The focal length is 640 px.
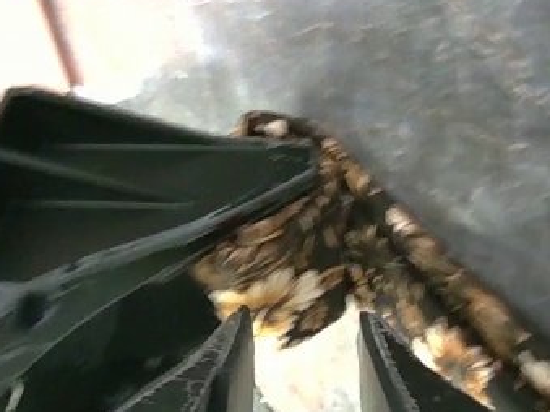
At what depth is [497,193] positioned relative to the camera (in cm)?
11.6

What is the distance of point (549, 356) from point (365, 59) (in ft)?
0.235

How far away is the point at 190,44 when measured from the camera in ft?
0.748

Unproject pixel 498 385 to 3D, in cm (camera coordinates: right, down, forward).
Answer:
(4.7, 3.7, 12.7)

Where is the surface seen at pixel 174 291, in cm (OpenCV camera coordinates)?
(-2.9, 2.5, 18.5)

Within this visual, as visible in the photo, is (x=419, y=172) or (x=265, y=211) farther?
(x=265, y=211)

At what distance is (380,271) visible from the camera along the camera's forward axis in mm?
160

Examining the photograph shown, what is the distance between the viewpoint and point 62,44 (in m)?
0.453

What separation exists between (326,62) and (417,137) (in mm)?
33

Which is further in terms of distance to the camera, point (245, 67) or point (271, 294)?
point (245, 67)

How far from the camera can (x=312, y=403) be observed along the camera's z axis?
29.8cm

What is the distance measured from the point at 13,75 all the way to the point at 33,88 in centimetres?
31.4

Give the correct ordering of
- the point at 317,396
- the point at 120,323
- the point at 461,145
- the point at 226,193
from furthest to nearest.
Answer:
the point at 317,396
the point at 120,323
the point at 226,193
the point at 461,145

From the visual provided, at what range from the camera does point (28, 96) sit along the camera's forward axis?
165mm

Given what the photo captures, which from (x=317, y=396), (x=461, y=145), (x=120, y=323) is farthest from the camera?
(x=317, y=396)

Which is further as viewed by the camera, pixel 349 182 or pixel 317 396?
pixel 317 396

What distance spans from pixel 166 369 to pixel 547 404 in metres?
0.098

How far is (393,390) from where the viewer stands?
9.7 cm

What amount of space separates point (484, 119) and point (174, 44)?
159mm

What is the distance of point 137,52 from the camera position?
0.969ft

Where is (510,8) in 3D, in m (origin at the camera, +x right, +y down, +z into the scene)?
(0.036, -0.030, 0.096)

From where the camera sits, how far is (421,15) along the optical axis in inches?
4.52

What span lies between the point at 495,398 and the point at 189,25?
0.513 feet
